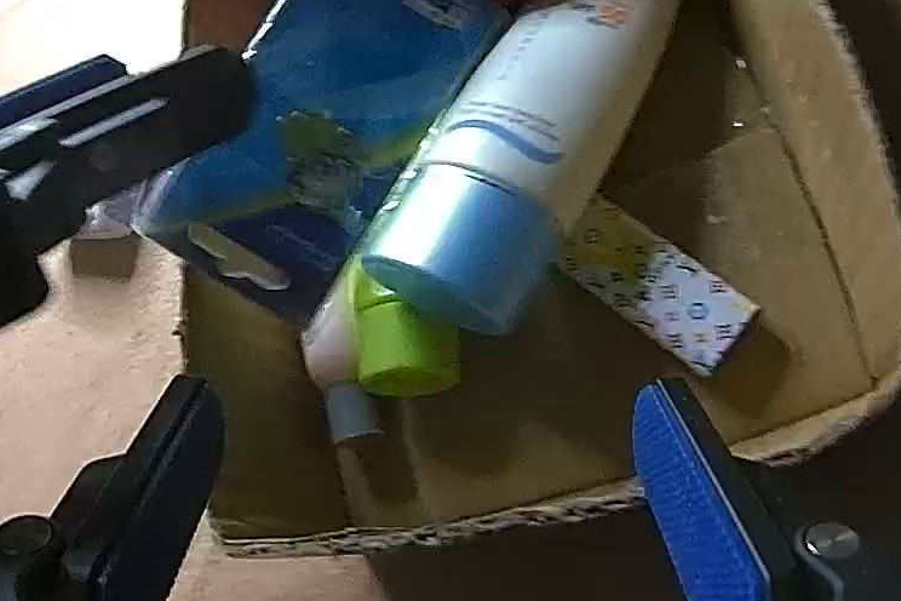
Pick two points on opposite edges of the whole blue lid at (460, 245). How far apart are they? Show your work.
True size ≈ 3.9 cm
Opposite edges: (397, 207), (534, 289)
Size in pixels = √((534 - 397)² + (289 - 207)²) = 160 px
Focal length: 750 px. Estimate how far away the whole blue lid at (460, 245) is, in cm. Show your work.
Distance = focal length · true size / size in pixels = 750 · 3.9 / 160 = 18.3 cm
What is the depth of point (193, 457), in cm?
10.0
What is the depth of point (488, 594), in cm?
19.1
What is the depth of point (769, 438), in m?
0.17
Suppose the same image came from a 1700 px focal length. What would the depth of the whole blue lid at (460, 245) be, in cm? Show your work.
Distance = focal length · true size / size in pixels = 1700 · 3.9 / 160 = 41.4 cm
